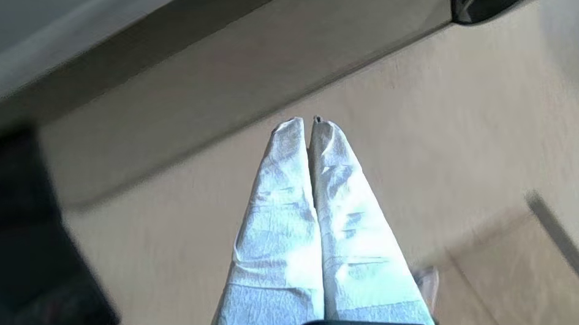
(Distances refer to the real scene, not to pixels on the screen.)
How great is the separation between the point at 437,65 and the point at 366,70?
6.2 cm

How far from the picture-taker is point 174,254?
36.6cm

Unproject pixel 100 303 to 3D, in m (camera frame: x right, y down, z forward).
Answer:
(-0.181, 0.135, 0.368)

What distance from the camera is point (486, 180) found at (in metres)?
0.35

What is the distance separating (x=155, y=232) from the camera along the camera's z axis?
0.37m

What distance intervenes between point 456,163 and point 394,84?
87 mm

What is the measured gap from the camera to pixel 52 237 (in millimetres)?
369

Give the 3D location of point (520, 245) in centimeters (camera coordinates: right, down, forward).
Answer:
(19.9, 7.2, 35.2)

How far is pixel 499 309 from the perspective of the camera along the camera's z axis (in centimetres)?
35.4

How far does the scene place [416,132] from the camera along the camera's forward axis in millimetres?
354

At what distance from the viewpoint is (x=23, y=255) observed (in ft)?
1.22

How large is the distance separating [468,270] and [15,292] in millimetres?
425

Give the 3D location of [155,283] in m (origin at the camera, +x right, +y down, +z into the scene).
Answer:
(-0.126, 0.114, 0.366)

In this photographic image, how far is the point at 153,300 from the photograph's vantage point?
367 mm

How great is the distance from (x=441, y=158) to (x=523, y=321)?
15.8 centimetres

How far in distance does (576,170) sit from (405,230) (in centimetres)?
15.1

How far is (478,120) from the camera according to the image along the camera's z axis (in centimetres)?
35.1

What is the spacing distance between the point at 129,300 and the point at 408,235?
265 mm
